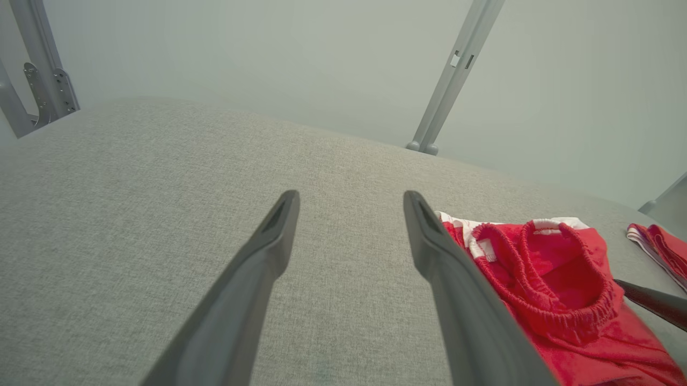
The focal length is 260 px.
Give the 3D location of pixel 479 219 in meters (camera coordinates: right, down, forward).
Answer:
(0.156, 0.040, 0.301)

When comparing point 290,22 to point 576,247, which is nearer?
point 576,247

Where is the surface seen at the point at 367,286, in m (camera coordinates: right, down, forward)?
(0.018, 0.080, 0.204)

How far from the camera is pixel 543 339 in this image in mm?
188

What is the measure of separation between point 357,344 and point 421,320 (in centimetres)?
5.3

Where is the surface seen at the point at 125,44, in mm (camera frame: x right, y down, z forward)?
(-493, -317, 558)

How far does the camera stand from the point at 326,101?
658 millimetres

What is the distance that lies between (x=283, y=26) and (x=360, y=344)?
606mm

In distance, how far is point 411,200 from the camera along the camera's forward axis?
0.341ft

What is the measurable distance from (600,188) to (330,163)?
1.03m

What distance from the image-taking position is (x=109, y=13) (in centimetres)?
51.8

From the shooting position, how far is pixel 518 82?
2.107 feet

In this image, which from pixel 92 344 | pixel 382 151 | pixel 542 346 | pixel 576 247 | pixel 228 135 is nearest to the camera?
pixel 92 344

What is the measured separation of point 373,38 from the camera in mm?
575

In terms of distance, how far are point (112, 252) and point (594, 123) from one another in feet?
3.42

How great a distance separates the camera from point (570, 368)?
17.4 centimetres

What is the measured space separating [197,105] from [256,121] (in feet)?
0.29

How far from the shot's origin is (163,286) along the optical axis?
0.553ft

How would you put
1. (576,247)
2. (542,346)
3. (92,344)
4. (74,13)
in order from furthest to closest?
(74,13) > (576,247) > (542,346) > (92,344)

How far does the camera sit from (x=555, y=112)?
690 mm

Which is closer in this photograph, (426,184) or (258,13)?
(426,184)

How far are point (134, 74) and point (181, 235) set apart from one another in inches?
24.71

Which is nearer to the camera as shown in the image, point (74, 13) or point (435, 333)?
point (435, 333)
